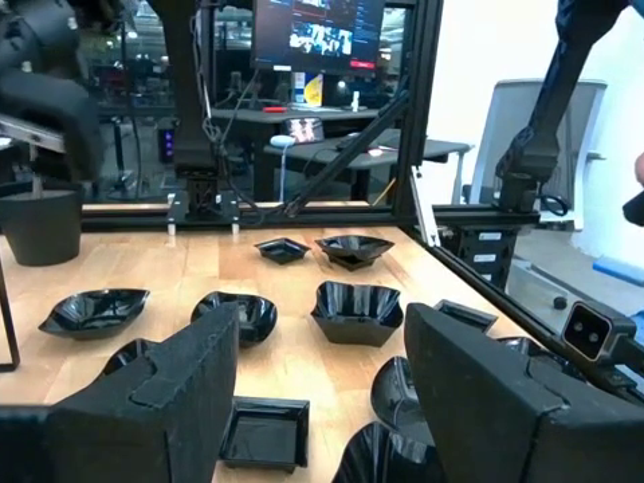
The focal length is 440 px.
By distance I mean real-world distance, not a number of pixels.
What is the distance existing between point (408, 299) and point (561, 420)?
498 millimetres

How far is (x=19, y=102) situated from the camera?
22.0cm

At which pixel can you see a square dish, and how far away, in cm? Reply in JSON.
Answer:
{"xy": [260, 432], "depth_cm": 31.0}

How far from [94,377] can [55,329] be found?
0.244 ft

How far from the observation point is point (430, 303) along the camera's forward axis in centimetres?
54.4

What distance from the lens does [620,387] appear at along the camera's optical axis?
15.60 inches

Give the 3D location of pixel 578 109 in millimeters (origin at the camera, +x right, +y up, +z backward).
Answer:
(801, 414, -1427)

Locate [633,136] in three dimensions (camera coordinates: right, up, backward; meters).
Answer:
(1.672, 0.566, -2.474)

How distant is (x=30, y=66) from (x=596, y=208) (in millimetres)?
3028

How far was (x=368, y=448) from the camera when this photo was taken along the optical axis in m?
0.253

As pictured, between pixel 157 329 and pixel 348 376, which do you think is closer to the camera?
pixel 348 376

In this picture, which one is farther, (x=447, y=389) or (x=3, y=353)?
(x=3, y=353)

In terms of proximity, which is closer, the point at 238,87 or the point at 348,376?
the point at 348,376

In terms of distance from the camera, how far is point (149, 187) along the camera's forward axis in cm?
319.4

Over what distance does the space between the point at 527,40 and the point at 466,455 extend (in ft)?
9.769

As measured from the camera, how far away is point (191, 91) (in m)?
0.625

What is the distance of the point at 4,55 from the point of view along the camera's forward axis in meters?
0.229

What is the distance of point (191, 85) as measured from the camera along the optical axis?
620mm
